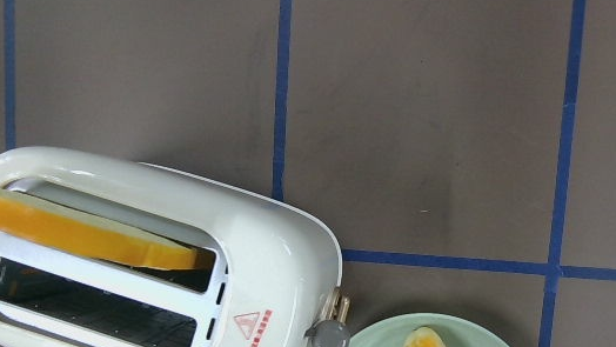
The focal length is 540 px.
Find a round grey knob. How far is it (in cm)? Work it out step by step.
Location: (329, 334)
Edges: (312, 339), (349, 339)
Span in pixels = 349 - 312 = 37 px
Real span ≈ 2.3 cm
Depth = focal length * real span / span in pixels = 540 * 2.3 / 37 = 33.6 cm
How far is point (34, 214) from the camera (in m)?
0.246
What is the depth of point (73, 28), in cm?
47.0
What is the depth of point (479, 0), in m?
0.442
